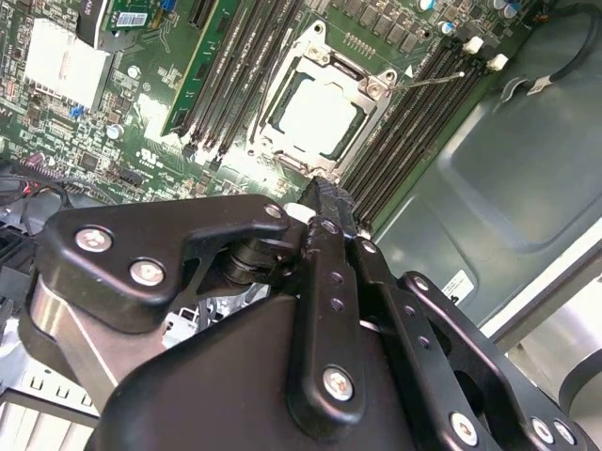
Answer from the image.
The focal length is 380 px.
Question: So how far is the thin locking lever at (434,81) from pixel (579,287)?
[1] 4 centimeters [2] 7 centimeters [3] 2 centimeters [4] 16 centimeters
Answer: 4

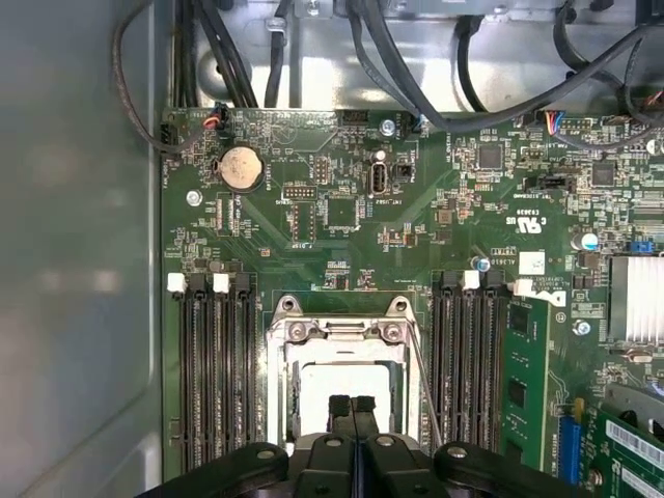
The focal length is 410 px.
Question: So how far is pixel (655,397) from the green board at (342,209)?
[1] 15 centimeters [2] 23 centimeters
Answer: 1

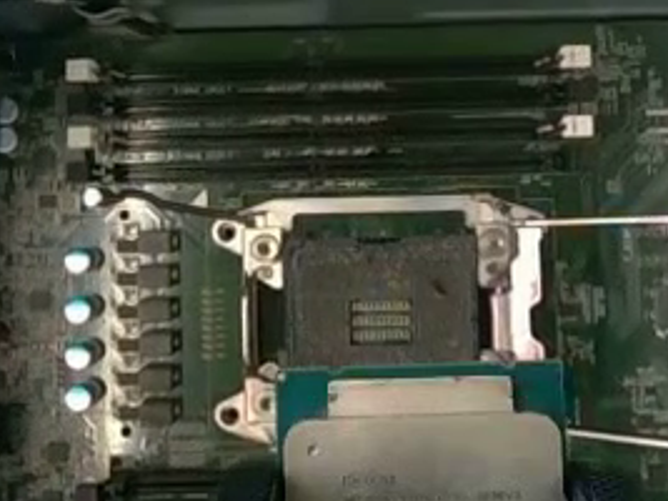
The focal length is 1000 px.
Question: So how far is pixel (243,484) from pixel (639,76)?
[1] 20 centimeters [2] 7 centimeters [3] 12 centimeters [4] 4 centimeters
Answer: 1

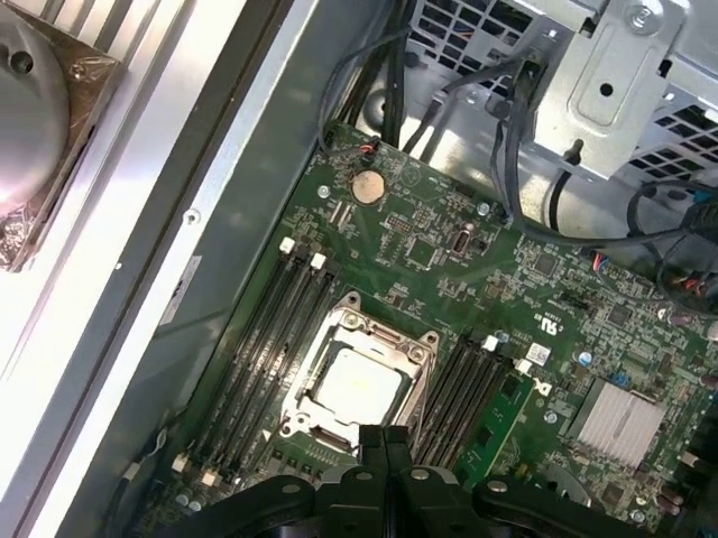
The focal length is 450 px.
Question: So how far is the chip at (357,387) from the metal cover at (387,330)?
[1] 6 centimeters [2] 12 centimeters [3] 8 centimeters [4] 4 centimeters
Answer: 4

